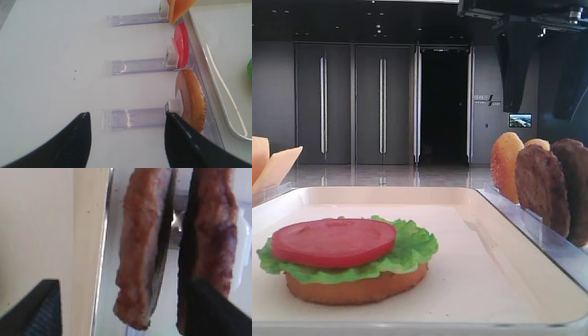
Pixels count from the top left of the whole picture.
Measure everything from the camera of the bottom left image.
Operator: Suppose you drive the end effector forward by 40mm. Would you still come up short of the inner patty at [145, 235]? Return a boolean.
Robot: false
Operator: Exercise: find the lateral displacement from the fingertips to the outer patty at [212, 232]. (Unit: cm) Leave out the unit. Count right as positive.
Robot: 3.3
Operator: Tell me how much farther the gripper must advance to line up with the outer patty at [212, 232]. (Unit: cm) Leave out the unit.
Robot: 2.2
